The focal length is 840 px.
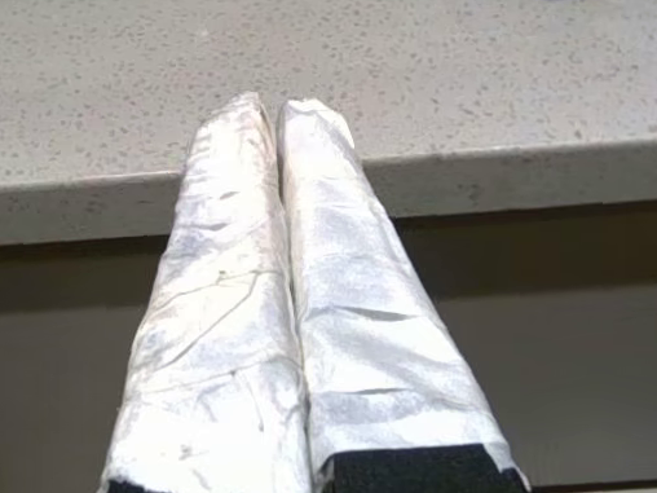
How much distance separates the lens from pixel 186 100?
1.258 feet

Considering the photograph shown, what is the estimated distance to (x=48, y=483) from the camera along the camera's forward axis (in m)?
0.60

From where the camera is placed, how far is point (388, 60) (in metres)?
0.40

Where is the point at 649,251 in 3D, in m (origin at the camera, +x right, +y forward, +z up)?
(0.161, 0.464, -0.001)

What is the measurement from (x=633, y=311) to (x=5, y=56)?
367 millimetres

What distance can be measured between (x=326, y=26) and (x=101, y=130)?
12.7 cm

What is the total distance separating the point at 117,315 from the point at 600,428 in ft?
1.14

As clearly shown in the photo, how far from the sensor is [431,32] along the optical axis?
0.42m

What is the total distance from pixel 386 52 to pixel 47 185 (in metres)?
0.17

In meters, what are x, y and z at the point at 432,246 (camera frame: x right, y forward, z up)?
(0.051, 0.449, 0.001)

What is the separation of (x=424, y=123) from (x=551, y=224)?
0.335ft

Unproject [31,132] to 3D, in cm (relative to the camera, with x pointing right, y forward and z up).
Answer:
(-13.5, 36.8, 5.2)

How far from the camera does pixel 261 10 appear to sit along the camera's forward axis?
0.43 meters

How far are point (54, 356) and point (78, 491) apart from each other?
0.18 metres

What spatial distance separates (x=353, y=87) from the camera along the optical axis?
1.284 feet

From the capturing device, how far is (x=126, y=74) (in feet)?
1.30

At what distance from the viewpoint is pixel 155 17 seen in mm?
424

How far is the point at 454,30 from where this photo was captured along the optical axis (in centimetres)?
41.8
